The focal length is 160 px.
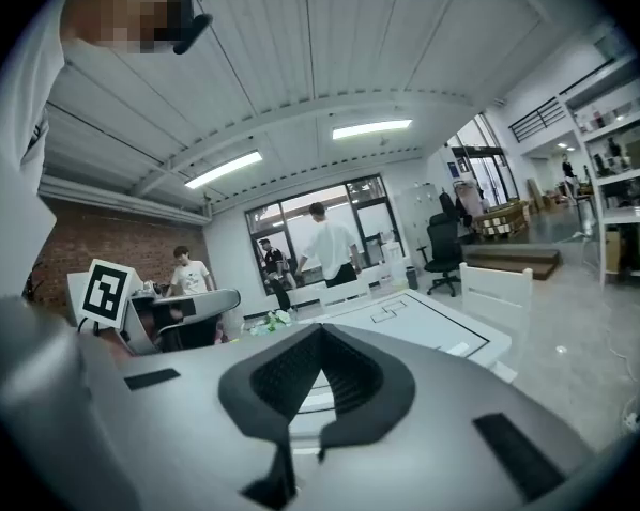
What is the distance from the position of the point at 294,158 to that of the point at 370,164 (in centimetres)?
181.1

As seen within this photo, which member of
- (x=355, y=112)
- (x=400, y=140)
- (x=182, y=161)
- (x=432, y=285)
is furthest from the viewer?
(x=400, y=140)

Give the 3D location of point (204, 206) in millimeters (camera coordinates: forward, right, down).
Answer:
(3382, -2825, -1161)

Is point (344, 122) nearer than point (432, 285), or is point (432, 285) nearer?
point (344, 122)

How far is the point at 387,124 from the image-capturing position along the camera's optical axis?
1.717m

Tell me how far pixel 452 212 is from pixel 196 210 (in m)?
6.047

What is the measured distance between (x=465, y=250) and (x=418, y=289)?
1.683 meters

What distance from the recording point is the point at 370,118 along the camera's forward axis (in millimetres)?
2003

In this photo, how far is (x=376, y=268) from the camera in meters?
3.630

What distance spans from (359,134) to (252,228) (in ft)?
10.451

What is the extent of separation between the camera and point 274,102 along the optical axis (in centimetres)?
138.1

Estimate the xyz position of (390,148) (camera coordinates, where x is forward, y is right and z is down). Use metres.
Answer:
(3.064, 1.599, -2.442)

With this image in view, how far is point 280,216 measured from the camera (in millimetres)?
3836

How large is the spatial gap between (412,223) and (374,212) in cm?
104.7

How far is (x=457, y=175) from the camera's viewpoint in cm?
333.9

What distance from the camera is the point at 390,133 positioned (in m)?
2.478

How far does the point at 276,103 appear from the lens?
140.7cm

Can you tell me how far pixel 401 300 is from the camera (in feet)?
2.288

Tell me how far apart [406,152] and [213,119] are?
4061mm

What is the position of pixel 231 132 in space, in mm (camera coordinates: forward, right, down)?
(1523, -1092, -1496)

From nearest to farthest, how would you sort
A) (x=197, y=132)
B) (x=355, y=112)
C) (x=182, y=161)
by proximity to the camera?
1. (x=197, y=132)
2. (x=182, y=161)
3. (x=355, y=112)

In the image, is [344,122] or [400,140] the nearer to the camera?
[344,122]

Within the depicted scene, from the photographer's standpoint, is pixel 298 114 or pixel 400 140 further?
pixel 400 140
